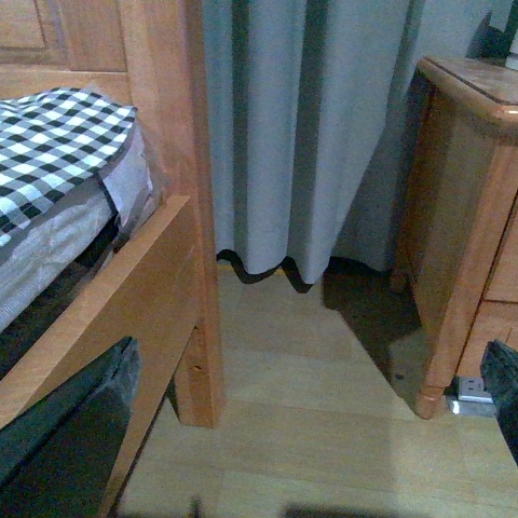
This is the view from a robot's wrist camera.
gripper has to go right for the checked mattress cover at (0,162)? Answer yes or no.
No
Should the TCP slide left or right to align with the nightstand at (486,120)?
right
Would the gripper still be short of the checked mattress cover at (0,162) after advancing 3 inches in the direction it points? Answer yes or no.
Yes
